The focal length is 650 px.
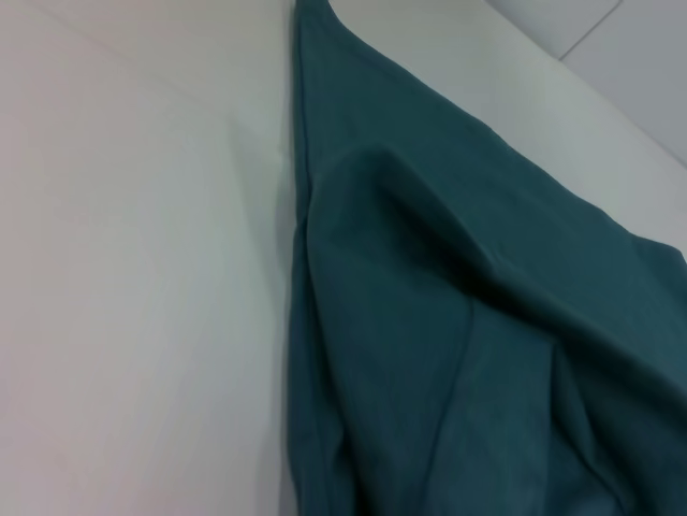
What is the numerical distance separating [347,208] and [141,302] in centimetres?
12.2

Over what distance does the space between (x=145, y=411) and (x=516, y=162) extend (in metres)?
0.396

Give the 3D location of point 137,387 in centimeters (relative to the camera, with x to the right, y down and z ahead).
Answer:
(-5.7, 3.6, 18.8)

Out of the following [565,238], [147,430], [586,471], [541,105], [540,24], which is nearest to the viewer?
[147,430]

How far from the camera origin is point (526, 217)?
46.1 cm

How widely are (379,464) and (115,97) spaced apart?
0.172m

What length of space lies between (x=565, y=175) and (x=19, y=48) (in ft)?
1.525

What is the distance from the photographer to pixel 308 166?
1.021 feet

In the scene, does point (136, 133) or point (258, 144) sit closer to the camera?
point (136, 133)

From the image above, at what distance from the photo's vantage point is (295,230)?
279 mm

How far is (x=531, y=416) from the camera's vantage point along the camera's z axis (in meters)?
0.285

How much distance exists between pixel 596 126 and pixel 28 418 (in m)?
0.754

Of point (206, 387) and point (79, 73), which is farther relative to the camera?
point (79, 73)

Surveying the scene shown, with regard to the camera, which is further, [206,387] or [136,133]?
[136,133]

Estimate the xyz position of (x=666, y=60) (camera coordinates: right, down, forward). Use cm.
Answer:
(43.7, -26.7, 87.4)

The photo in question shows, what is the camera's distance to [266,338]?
0.233 metres

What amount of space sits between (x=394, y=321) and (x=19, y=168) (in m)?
0.144

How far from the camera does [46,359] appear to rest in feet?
0.577

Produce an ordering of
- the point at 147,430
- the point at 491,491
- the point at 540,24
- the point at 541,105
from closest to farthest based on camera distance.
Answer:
the point at 147,430
the point at 491,491
the point at 541,105
the point at 540,24

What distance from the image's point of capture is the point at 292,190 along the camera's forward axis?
300 mm

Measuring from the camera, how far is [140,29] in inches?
11.79

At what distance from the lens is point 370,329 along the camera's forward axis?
24.8cm

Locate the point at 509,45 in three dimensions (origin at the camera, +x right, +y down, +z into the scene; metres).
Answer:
(0.195, -0.244, 0.741)
